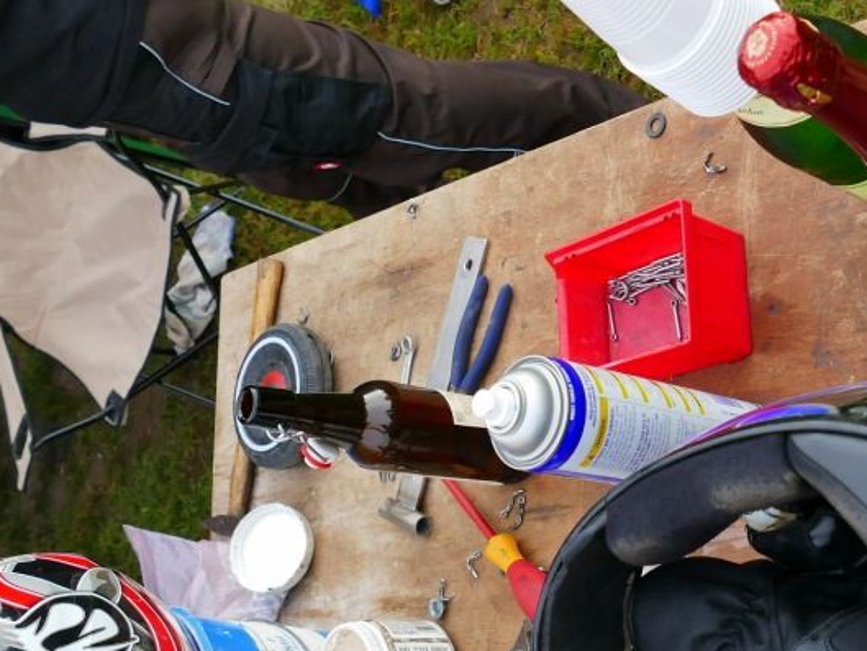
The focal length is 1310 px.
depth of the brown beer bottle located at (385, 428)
90.8 cm
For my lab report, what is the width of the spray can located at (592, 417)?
6.5 cm
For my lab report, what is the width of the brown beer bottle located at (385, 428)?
6.2 cm
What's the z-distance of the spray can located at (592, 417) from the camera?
77.8 cm
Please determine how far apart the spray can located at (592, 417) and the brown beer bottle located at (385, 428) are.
19.4 cm
